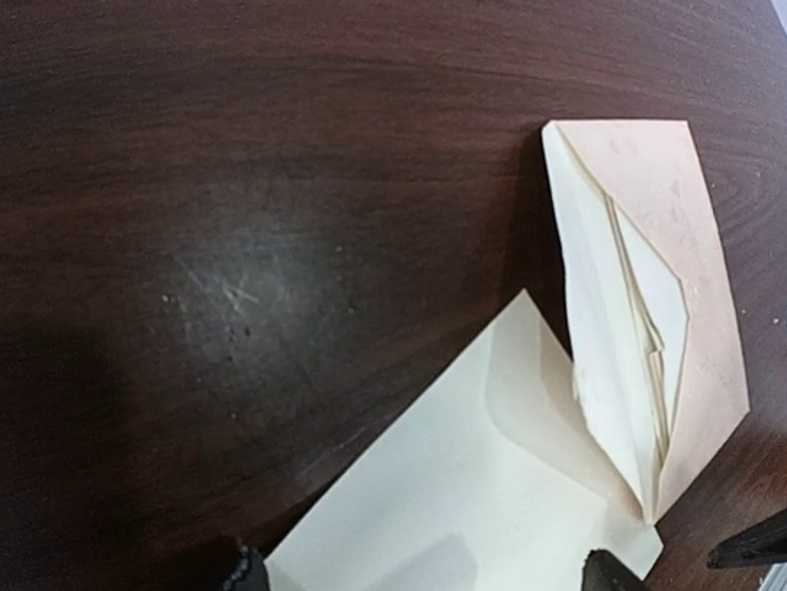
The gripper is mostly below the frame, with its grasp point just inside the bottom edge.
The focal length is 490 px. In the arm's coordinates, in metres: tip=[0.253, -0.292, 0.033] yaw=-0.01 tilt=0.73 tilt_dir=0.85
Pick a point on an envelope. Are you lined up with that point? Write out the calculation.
Envelope: pixel (659, 368)
Spot straight below the gripper: (372, 543)
Offset right in the picture ≈ 0.124 m
Offset up in the picture ≈ 0.045 m
Picture right, in the arm's axes = (cos(yaw), sin(yaw)) = (cos(-0.01), sin(-0.01)) = (1.000, -0.010)
Picture up, in the arm's axes = (-sin(yaw), cos(yaw)) = (0.010, 1.000)
Move = offset right × picture right + offset up × picture up = 0.124 × (1.000, -0.010) + 0.045 × (0.010, 1.000) = (0.124, 0.044) m
Goal = tip + move = (0.253, -0.292) + (0.124, 0.044) = (0.377, -0.248) m
Length of the move = √(0.124² + 0.044²) = 0.132 m
Lined up (within 0.02 m)? 0.132 ≥ 0.02, so no
